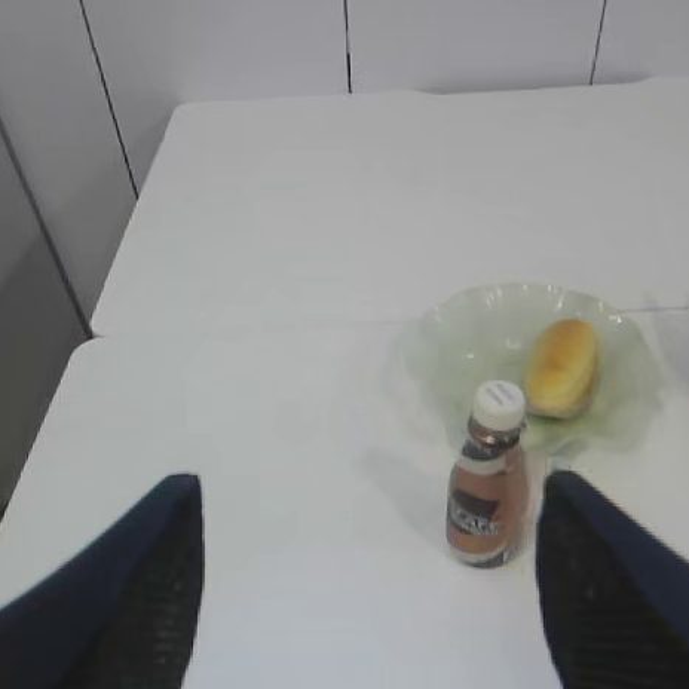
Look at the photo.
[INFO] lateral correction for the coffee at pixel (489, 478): Right 0.085 metres.
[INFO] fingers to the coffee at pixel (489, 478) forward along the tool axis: 0.324 metres.
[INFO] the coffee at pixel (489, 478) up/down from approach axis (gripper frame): Down 0.196 metres.
